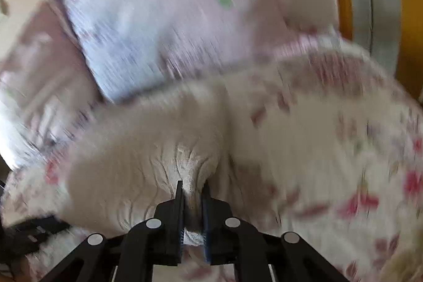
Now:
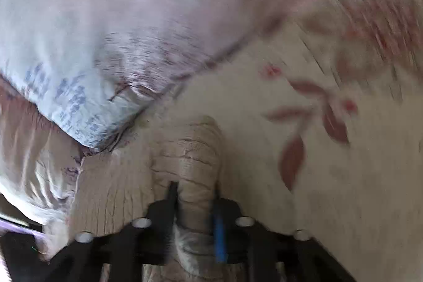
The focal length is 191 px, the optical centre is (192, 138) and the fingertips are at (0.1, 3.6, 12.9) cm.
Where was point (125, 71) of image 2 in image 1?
[172, 53]
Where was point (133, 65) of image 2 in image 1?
[179, 52]
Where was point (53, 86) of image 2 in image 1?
[117, 39]
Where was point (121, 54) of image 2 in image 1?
[176, 42]
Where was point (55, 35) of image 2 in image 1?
[143, 10]
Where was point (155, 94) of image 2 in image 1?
[179, 76]
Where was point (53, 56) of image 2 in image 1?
[131, 21]
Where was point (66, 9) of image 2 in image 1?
out of view
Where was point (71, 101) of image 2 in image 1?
[121, 54]
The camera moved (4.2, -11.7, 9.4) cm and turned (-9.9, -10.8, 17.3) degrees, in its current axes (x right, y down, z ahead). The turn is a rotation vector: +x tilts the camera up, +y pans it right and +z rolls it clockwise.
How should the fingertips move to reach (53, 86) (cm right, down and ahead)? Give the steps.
Same point in image 1: (117, 39)
Lens distortion: too large to triangulate
Depth ≈ 19.0 cm
Right of the camera ≈ -17.8 cm
Down from the camera ≈ -6.7 cm
From the fingertips = (right, down, depth) - fingertips = (-17.8, -6.7, 19.0) - (0.1, 3.6, 12.9) = (-17.9, -10.3, 6.1) cm
Between the fingers? no
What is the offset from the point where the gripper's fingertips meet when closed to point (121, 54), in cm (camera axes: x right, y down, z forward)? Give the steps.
Same point in image 1: (176, 42)
Lens distortion: significant, but it mostly cancels in the depth
With the camera's turn undone = (176, 42) rotated by (9.9, 10.8, -17.3) degrees = (176, 3)
Disparity in x = 176 - 121 = 55 px
Pixels from centre = 176 - 192 = -16 px
Depth = (focal length × move right - pixels from centre × move ahead) / disparity = (191 × 4.2 - (-16) × 9.4) / 55 = (802.2 - (-150.4)) / 55 = 952.6 / 55 = 17.3 cm
Right of the camera ≈ -7.3 cm
Down from the camera ≈ -8.6 cm
From the fingertips = (right, down, depth) - fingertips = (-7.3, -8.6, 17.3) - (0.1, 3.6, 12.9) = (-7.4, -12.2, 4.4) cm
Between the fingers? no
